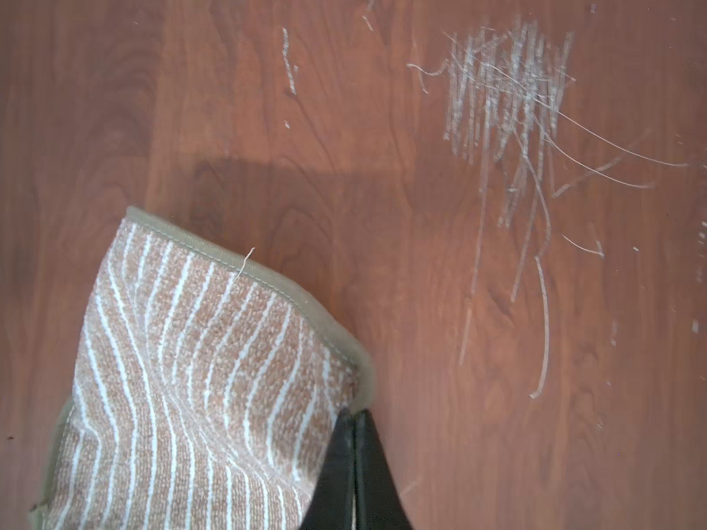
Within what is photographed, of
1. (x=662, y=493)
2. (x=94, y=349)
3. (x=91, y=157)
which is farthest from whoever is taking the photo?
(x=662, y=493)

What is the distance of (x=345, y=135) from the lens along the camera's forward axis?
25.3cm

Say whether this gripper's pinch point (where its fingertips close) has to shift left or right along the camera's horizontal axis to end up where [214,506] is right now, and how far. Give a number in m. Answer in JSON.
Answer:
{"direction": "left", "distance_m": 0.083}

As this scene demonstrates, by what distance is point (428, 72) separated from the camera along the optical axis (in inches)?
10.44

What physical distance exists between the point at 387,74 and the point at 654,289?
31.4 centimetres

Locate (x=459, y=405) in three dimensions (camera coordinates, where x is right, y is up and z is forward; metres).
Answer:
(0.090, -0.111, 0.251)

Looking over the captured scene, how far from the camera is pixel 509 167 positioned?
0.269 meters

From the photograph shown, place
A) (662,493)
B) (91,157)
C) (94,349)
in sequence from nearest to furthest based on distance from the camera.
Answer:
(94,349)
(91,157)
(662,493)

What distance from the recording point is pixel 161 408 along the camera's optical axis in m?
0.167

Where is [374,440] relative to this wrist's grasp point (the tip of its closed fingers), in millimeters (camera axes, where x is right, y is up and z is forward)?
(3, 5, -14)

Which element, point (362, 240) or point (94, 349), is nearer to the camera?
point (94, 349)

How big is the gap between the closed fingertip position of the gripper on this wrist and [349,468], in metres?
0.025

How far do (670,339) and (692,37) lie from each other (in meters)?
0.296

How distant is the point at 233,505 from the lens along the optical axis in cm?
17.4

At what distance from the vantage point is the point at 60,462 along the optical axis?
18.5 centimetres

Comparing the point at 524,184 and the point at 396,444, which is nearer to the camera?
the point at 396,444

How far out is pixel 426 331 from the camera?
0.252m

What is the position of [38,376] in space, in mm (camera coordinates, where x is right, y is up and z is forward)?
(-226, -75, 218)

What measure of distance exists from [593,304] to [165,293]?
0.338 meters

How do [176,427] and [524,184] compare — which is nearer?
[176,427]

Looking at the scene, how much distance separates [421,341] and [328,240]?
0.111 metres

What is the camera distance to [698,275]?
285 millimetres

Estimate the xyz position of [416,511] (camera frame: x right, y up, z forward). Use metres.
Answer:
(0.051, -0.187, 0.242)

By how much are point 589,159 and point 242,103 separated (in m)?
0.321

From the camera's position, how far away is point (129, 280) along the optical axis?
0.514 feet

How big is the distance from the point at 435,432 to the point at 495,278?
0.132 m

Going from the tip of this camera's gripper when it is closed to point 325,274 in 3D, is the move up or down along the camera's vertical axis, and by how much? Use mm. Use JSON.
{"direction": "up", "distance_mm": 42}
